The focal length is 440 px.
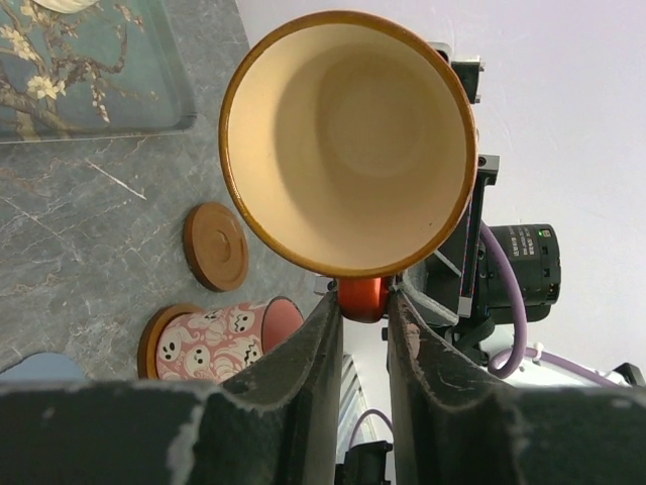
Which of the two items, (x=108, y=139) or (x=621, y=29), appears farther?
(x=621, y=29)

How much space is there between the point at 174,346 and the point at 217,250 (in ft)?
0.501

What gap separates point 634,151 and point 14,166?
2.485 feet

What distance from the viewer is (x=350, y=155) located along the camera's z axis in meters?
0.121

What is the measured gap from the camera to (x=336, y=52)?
0.341ft

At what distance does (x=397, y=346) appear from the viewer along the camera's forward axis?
0.092 metres

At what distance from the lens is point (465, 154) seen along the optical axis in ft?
0.327

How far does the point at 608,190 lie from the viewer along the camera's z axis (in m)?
0.640

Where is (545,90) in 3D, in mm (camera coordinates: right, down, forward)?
(343, -235, 638)

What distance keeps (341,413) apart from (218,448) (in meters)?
0.039

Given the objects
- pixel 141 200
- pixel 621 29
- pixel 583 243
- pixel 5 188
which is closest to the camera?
pixel 5 188

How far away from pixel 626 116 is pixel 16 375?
0.778 m

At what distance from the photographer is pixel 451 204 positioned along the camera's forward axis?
0.104 metres

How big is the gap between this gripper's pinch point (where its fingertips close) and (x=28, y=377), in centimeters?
28.9

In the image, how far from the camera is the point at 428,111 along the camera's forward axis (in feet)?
0.342

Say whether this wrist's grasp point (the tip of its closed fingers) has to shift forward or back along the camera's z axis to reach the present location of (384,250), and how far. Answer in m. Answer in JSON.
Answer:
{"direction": "back", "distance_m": 0.036}

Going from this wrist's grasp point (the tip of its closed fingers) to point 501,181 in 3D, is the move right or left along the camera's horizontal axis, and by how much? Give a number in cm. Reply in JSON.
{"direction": "right", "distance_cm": 27.9}

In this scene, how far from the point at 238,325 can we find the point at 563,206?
55.6 cm

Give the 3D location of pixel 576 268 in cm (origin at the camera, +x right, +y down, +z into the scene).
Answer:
(42.2, 4.3, 68.1)

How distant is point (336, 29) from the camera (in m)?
0.099

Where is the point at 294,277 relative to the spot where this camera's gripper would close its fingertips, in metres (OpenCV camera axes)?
(-0.059, 0.038, 0.572)

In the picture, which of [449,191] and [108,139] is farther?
[108,139]

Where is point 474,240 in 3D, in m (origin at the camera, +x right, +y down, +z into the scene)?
(0.080, -0.001, 0.221)

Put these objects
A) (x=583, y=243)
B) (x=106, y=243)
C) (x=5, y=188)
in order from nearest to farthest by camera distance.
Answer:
(x=5, y=188), (x=106, y=243), (x=583, y=243)

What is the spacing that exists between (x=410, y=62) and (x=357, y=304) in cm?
6.6

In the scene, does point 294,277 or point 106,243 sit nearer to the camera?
point 106,243

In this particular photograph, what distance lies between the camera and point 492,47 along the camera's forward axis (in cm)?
65.0
